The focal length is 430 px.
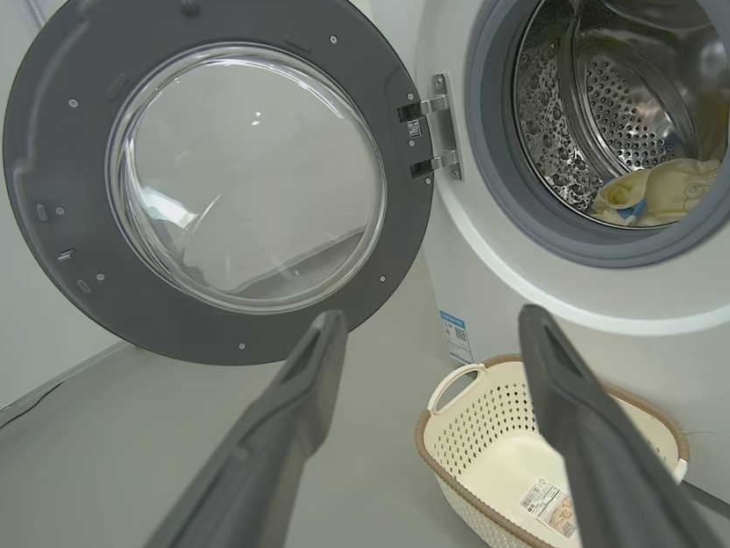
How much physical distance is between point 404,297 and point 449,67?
0.705 metres

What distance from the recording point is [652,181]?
0.551 metres

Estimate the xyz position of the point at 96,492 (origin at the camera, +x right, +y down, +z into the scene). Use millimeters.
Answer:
(-478, 392, 859)

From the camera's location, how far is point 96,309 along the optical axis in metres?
0.495

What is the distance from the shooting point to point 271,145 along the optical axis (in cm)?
47.3

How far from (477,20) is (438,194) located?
0.235 metres

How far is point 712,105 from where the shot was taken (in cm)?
55.3

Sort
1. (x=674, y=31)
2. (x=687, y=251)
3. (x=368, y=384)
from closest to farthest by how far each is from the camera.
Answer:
(x=687, y=251)
(x=674, y=31)
(x=368, y=384)

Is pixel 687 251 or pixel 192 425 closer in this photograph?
pixel 687 251

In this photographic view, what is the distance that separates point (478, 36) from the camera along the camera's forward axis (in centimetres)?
45.9

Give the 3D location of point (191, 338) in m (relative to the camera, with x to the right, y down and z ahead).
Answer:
(-0.198, 0.074, 0.545)

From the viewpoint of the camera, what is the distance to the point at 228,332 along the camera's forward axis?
0.559 meters

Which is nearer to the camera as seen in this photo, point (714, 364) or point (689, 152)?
point (714, 364)

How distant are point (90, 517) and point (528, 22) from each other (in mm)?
1012

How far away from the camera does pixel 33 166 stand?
439 millimetres

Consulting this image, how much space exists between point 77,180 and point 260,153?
169mm

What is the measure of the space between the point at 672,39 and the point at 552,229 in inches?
14.79

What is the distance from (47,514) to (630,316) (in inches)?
39.88

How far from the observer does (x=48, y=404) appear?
3.905 ft

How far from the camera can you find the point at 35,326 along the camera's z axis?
3.883 ft

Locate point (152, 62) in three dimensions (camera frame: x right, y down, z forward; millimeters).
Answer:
(-197, -200, 432)

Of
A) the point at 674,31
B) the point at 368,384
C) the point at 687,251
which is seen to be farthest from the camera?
the point at 368,384
